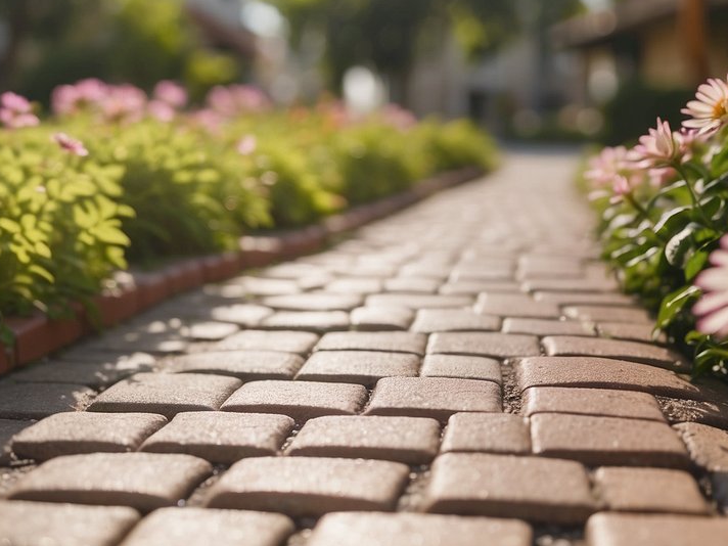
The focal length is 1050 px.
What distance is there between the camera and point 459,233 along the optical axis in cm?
705

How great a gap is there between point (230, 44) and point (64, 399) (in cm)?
1994

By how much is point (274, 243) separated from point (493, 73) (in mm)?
50247

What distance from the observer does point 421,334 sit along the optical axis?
11.6ft

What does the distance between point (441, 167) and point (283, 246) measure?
301 inches

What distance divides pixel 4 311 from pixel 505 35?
113 feet

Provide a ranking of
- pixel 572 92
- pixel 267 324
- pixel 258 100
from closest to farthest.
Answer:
pixel 267 324 → pixel 258 100 → pixel 572 92

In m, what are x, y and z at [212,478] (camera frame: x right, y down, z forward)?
(-0.31, 0.41, 2.12)

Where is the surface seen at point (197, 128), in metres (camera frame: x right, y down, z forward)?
(-0.93, -0.81, 5.83)

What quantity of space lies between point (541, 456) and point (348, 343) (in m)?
1.23

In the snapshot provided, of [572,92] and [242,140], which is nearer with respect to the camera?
[242,140]

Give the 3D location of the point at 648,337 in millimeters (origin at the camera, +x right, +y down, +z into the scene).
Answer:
(892, 203, 3412)

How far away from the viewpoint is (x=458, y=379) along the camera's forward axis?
2.86 m

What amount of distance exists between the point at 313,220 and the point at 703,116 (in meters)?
4.04

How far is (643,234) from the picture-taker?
3.26 m

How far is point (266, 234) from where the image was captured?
5948mm

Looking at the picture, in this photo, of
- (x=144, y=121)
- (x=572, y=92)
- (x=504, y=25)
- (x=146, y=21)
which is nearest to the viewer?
(x=144, y=121)

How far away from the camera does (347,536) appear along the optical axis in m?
1.78

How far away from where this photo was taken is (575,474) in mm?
2081

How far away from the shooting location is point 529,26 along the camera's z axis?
51.7 m

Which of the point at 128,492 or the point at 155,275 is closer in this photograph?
the point at 128,492

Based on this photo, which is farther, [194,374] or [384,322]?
[384,322]

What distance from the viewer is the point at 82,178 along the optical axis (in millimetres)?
3383
